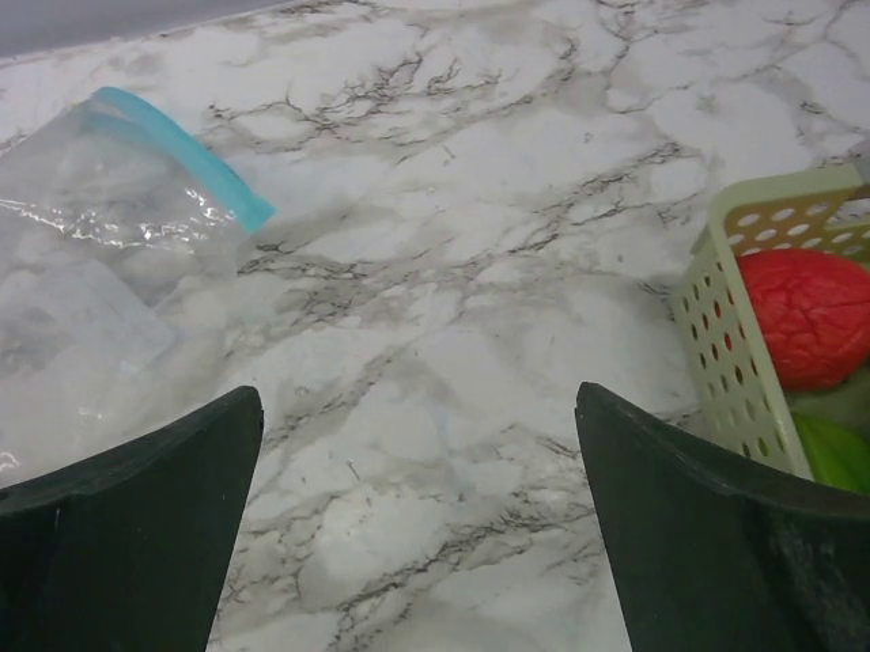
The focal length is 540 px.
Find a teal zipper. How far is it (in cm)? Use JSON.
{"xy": [252, 211], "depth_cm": 24.1}
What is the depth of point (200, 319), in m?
0.309
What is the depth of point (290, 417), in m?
0.285
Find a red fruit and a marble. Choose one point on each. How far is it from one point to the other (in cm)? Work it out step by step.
Red fruit: pixel (810, 295), depth ≈ 21.9 cm
Marble: pixel (491, 175), depth ≈ 32.6 cm
Difference across the image ≈ 14.6 cm
Depth difference = 32.6 - 21.9 = 10.7 cm
Straight-line distance = √(difference across the image² + depth difference²) = √(14.6² + 10.7²) = 18.1 cm
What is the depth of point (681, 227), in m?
0.304
